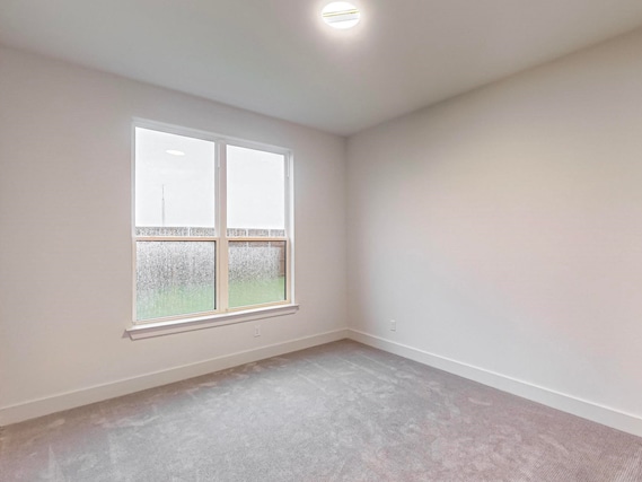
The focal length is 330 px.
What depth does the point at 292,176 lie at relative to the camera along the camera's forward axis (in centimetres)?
392

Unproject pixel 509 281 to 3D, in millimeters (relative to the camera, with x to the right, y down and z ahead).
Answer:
(1612, 346, 2843)

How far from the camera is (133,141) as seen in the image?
2.86 meters

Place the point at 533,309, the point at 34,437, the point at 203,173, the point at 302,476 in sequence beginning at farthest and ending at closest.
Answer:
the point at 203,173 → the point at 533,309 → the point at 34,437 → the point at 302,476

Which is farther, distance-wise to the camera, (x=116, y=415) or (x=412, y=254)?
(x=412, y=254)

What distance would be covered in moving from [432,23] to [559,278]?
2064mm

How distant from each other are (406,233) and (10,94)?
358 centimetres

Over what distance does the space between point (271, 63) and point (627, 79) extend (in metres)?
2.49

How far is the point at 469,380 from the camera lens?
120 inches

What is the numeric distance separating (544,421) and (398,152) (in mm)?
2764

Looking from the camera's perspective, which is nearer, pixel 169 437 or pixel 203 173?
pixel 169 437

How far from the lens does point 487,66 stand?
103 inches

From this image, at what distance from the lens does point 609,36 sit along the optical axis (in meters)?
2.28

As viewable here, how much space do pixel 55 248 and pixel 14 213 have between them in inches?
13.6

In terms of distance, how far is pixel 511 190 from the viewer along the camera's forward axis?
9.29 feet

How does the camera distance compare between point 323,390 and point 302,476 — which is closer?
point 302,476

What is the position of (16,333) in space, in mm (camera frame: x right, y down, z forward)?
(-2191, 664, 2331)

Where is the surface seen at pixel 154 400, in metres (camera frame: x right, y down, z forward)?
(-1.36, 1.29, 2.65)

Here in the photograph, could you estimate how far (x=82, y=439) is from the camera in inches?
83.3

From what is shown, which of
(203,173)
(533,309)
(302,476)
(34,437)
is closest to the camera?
(302,476)

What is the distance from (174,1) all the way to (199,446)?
2.69m

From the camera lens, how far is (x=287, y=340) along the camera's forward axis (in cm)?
381

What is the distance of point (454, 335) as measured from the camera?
3232 millimetres
